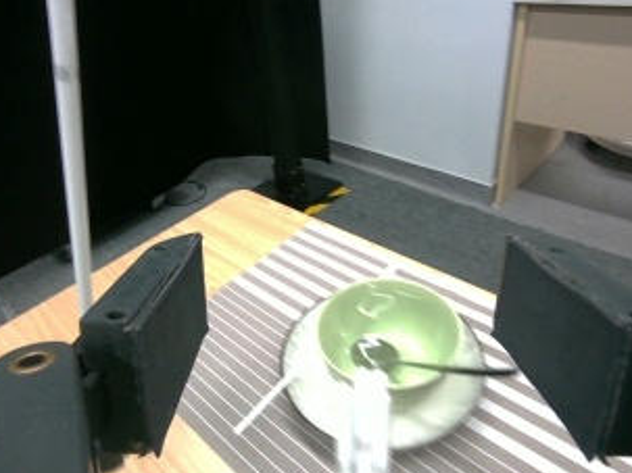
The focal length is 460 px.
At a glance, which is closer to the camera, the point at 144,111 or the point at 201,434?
the point at 201,434

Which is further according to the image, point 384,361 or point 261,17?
point 261,17

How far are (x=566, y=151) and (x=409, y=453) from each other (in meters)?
1.821

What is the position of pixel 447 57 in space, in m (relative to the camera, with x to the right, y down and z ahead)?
(0.424, -0.580, 1.457)

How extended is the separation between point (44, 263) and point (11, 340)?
123.8 cm

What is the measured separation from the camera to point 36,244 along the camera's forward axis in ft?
4.747

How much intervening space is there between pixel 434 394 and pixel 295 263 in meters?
0.248

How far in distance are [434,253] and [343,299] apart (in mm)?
1087

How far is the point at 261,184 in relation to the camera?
74.14 inches

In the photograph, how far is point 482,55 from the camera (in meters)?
1.376

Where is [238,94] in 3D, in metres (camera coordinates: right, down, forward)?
(-0.300, -0.552, 1.753)

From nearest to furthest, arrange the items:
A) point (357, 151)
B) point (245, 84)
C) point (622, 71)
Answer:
point (622, 71), point (245, 84), point (357, 151)

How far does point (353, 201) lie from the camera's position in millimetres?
1744

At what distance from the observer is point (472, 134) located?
154.0 cm

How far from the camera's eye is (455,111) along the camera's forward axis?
5.057 feet

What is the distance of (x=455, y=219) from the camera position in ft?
5.165

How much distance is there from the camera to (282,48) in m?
1.501

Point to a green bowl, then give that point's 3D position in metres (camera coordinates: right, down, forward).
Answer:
(393, 321), at (0.073, 0.081, 0.432)

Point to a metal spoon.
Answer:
(424, 363)
